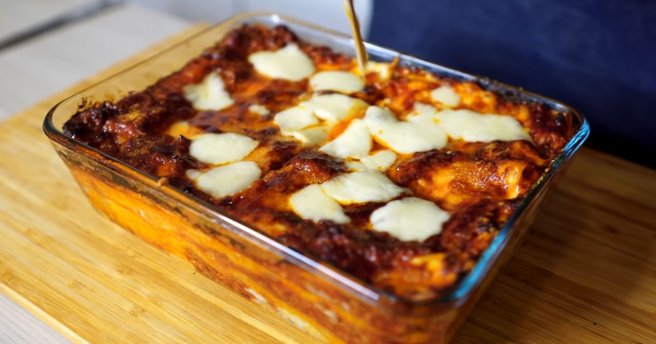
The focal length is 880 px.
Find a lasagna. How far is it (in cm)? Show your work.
Pixel: (335, 154)
Opposite edges: (83, 107), (528, 189)
Size in pixels = √((528 - 83)² + (189 - 107)²) = 452 px
Real size ≈ 29.3 cm
Depth = focal length × real size / size in pixels = 880 × 29.3 / 452 = 57.0 cm
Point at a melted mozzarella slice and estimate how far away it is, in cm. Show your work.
Pixel: (480, 126)
Opposite edges: (435, 118), (530, 136)
Size in pixels = √((530 - 435)² + (136 - 118)²) = 97 px
Real size ≈ 6.4 cm
Depth = focal length × real size / size in pixels = 880 × 6.4 / 97 = 58.1 cm
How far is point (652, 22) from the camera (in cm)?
68.2
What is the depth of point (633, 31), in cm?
69.5
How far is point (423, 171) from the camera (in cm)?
53.9
